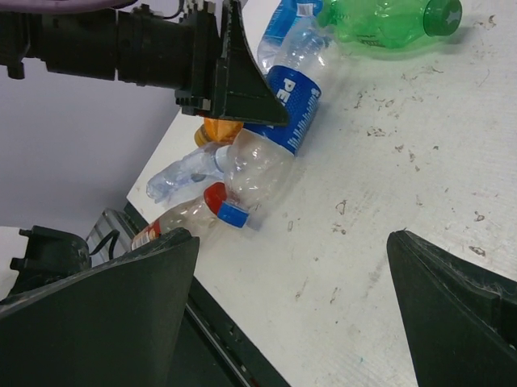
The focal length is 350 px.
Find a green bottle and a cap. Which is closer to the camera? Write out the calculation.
Green bottle: at (383, 23), depth ≈ 33.4 cm
Cap: at (435, 20), depth ≈ 29.8 cm
Depths: 29.8 < 33.4
Closer: cap
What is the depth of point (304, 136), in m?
0.39
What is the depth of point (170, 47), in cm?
28.3
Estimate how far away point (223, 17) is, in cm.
28.6
